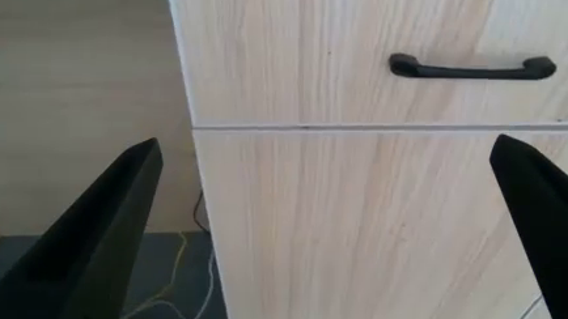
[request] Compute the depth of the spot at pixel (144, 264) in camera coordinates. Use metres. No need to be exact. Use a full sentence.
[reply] The estimated depth of the spot at pixel (144, 264) from the camera is 1.14 m.
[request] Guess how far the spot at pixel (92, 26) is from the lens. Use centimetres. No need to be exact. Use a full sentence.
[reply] The camera is separated from the spot at pixel (92, 26) by 78 cm.
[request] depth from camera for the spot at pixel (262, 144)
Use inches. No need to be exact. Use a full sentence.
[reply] The range from the camera to the spot at pixel (262, 144) is 16 in.
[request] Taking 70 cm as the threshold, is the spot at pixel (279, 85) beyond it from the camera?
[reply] Nope
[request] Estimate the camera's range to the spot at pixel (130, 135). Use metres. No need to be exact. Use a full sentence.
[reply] The spot at pixel (130, 135) is at a depth of 0.96 m.
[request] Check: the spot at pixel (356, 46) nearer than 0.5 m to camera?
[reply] Yep
